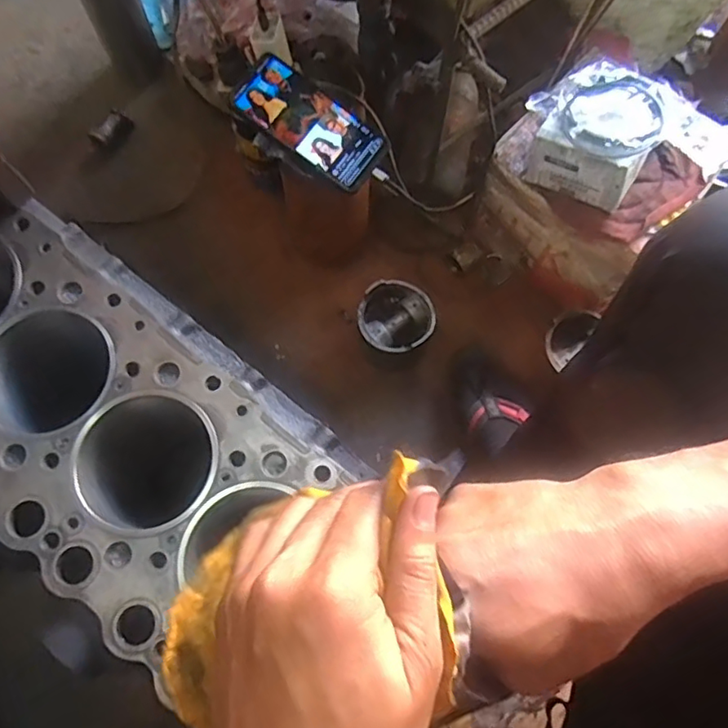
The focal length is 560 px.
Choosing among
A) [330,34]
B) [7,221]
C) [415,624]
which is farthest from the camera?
[330,34]

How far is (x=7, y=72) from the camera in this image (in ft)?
2.922

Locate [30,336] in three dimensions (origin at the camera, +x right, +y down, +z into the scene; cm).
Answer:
(-25.8, -2.1, 43.4)

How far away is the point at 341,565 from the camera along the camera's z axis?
0.647 feet

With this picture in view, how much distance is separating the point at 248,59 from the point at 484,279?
40.7cm

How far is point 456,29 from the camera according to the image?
518 millimetres

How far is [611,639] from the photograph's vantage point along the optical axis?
220mm

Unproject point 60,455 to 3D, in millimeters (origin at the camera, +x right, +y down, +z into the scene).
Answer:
(-215, 65, 397)

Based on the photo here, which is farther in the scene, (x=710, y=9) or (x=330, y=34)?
(x=710, y=9)

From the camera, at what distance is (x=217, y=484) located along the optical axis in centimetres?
39.4

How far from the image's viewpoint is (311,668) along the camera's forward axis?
0.186m

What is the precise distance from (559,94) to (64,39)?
79.0cm

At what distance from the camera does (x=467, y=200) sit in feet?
2.510

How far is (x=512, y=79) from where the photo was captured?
88.1 centimetres

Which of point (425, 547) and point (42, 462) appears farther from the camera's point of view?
point (42, 462)

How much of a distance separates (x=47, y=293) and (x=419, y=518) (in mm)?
368

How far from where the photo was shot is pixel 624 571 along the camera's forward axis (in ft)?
0.720

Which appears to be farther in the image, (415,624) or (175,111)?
(175,111)

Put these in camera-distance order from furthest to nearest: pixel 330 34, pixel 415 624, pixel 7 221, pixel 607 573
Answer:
pixel 330 34
pixel 7 221
pixel 607 573
pixel 415 624

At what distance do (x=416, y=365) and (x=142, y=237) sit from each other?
1.426 feet

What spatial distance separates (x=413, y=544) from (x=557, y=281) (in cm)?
61.0

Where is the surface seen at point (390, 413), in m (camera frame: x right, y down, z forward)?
(0.035, 0.064, 0.732)

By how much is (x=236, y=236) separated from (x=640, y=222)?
0.520 meters
